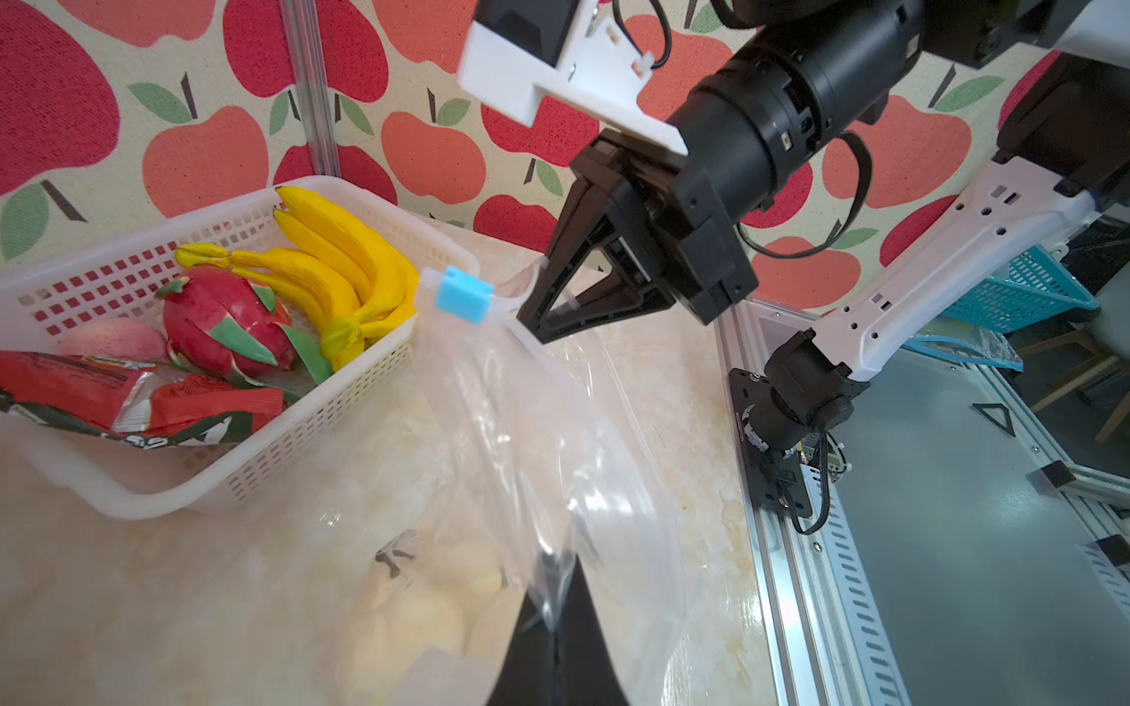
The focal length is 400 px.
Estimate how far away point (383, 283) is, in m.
0.42
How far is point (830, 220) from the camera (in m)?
0.64
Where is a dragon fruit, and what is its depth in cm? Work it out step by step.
Pixel: (225, 315)
Edge pixels: (214, 266), (239, 378)
Size in the image = sqrt((239 - 214)^2 + (378 - 266)^2) = 115 px
Physical size ≈ 10.8 cm
Depth = focal length * physical size / size in the image = 400 * 10.8 / 115 = 37.6 cm
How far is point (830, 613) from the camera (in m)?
0.39
